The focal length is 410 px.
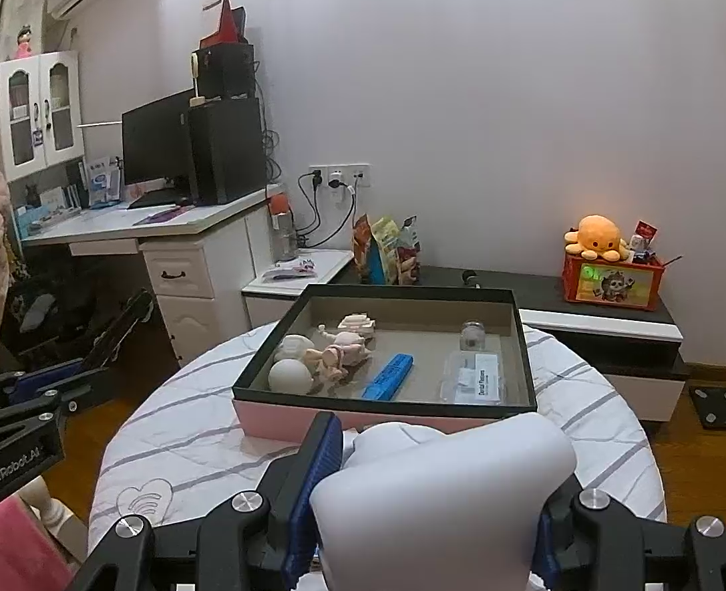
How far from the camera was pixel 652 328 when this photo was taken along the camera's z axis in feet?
3.329

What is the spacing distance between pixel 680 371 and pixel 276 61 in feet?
5.889

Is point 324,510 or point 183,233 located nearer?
point 324,510

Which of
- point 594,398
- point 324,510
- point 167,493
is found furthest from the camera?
point 594,398

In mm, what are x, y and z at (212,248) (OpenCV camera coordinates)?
(-485, -154, 1260)

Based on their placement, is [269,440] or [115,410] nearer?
[269,440]

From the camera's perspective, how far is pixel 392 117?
1.361 m

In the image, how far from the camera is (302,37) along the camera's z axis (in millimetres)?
1328

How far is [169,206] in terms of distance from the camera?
1.489 meters

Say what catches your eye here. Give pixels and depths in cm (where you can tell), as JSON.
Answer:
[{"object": "blue bar", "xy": [389, 374], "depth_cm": 43.1}, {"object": "clear case", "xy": [478, 386]}, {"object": "clear jar", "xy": [474, 335]}]

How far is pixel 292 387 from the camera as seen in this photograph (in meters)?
0.409

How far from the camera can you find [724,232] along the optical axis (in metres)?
1.060

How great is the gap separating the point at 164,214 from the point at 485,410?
1.377 m

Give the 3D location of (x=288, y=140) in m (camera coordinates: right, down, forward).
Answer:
(-0.305, -0.606, 1.528)

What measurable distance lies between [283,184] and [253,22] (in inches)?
27.93

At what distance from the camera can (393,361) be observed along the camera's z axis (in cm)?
45.3

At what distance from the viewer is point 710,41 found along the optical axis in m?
0.809

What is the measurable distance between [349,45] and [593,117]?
2.888ft
